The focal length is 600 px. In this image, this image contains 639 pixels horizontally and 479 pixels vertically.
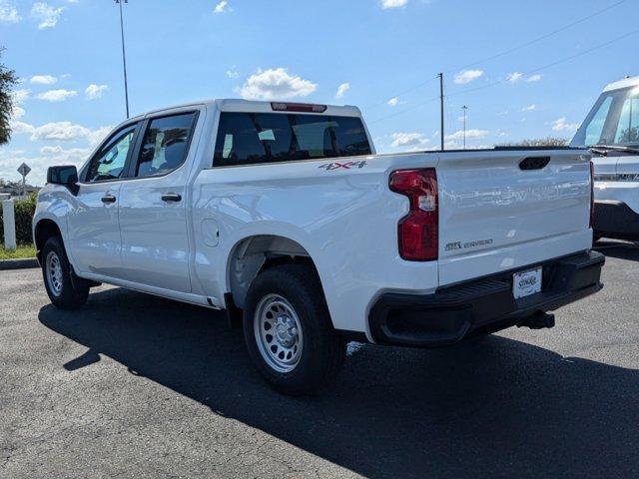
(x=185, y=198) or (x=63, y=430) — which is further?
(x=185, y=198)

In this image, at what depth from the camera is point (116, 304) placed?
685 cm

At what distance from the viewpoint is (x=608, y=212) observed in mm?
8117

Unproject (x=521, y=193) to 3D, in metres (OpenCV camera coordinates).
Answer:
(1.23, -0.28, 3.62)

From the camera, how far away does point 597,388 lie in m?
3.98

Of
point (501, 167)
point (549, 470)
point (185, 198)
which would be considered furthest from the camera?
point (185, 198)

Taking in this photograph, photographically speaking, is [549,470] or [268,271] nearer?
[549,470]

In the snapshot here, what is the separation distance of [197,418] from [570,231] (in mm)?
2771

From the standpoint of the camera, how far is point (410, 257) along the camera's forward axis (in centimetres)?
313

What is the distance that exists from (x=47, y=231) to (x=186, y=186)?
3137mm

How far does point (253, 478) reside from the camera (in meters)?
2.98

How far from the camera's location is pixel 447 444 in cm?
327

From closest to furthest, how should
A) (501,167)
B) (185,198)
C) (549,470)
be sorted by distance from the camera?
(549,470) → (501,167) → (185,198)

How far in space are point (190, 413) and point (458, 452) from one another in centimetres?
167

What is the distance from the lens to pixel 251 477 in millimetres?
2992

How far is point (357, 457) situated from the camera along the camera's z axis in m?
3.16

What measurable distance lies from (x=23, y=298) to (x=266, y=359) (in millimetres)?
4672

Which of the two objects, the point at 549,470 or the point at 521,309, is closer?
the point at 549,470

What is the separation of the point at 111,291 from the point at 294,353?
442 cm

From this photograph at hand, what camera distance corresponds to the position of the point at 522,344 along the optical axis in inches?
196

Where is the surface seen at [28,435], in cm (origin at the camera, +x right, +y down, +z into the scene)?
(-172, 116, 353)

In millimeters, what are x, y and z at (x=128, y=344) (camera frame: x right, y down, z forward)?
(-1696, 934, 5289)

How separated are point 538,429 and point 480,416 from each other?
1.12 feet
